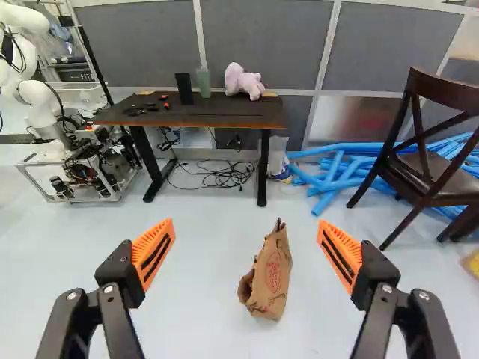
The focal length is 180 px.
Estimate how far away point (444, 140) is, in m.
1.45
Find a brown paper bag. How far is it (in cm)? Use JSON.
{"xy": [263, 287], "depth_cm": 71.4}
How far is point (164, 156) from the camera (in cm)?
185.3
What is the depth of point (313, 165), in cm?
177.6
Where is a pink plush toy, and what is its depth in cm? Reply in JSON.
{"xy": [238, 80], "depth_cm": 126.2}
